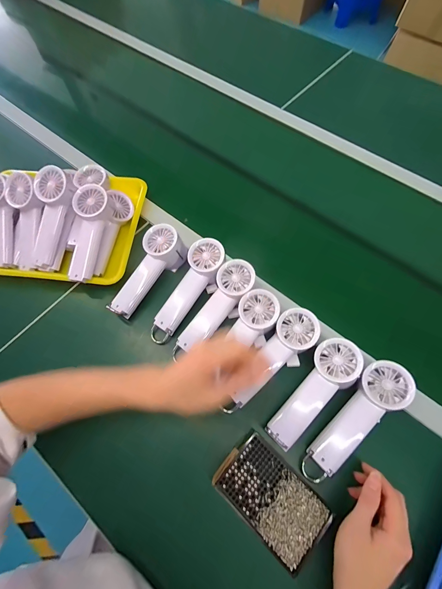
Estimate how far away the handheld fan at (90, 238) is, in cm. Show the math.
Edge pixels: (92, 184), (87, 281)
True span ≈ 17.8 cm
Apparent span = √((92 − 87)² + (281 − 184)²) = 97 px
Focal length ≈ 270 px
Depth = focal length × true span / apparent span = 270 × 17.8 / 97 = 49.5 cm
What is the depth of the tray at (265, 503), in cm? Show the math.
Edge pixels: (231, 451), (314, 546)
True span ≈ 16.7 cm
Apparent span = √((314 − 231)² + (546 − 451)²) = 126 px
Depth = focal length × true span / apparent span = 270 × 16.7 / 126 = 35.8 cm
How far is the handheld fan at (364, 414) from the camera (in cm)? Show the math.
Edge pixels: (300, 469), (407, 370)
True span ≈ 20.2 cm
Apparent span = √((407 − 300)² + (469 − 370)²) = 146 px
Depth = focal length × true span / apparent span = 270 × 20.2 / 146 = 37.4 cm
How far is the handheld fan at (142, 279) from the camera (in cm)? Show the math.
Edge pixels: (174, 227), (127, 319)
True span ≈ 18.6 cm
Apparent span = √((174 − 127)² + (319 − 227)²) = 103 px
Depth = focal length × true span / apparent span = 270 × 18.6 / 103 = 48.8 cm
